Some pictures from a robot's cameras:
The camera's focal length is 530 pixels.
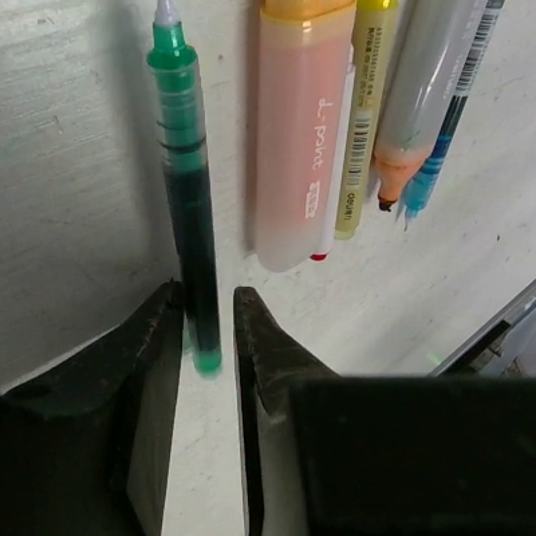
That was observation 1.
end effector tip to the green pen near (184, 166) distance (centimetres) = 5.0
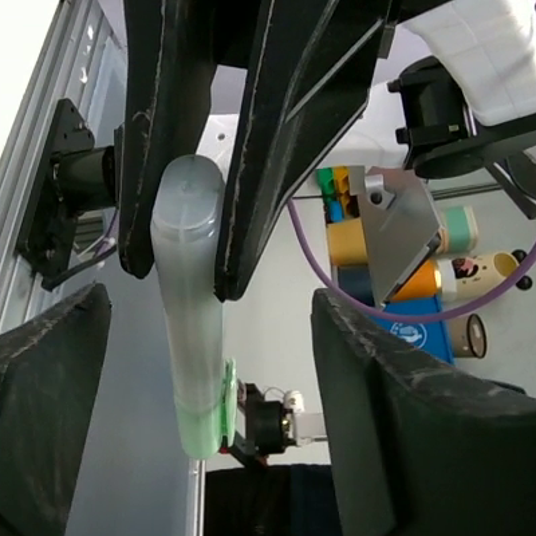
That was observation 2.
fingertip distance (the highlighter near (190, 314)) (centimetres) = 3.1
